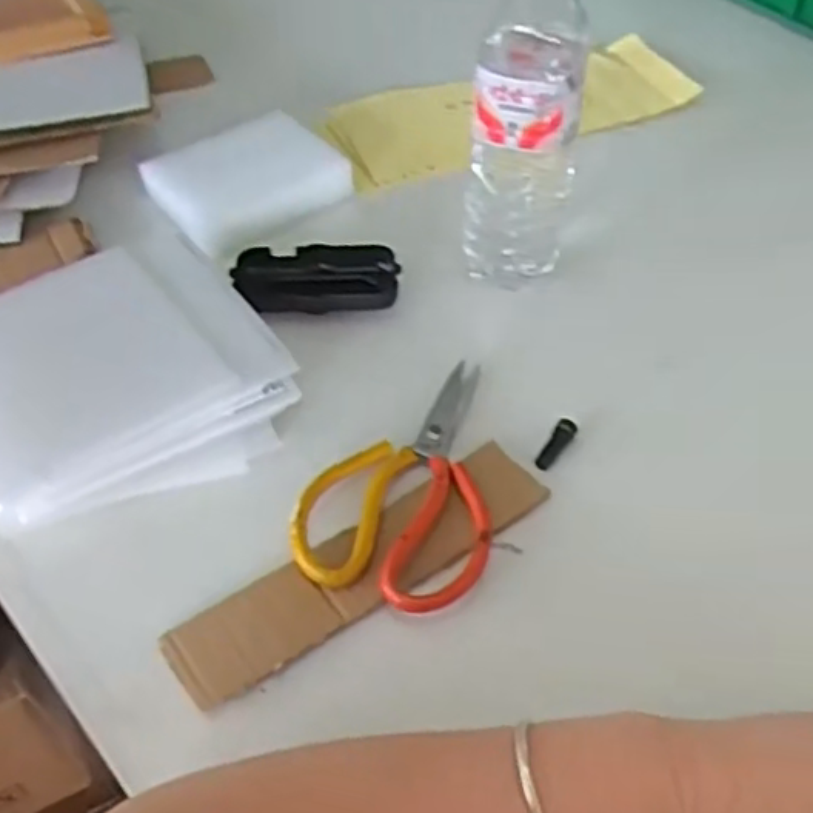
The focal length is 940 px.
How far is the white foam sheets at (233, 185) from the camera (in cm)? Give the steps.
Opposite edges: (169, 218), (330, 145)
Real size ≈ 13.4 cm
Apparent size = √((330 - 169)² + (218 - 145)²) = 177 px
Depth = focal length · real size / apparent size = 940 · 13.4 / 177 = 71.2 cm
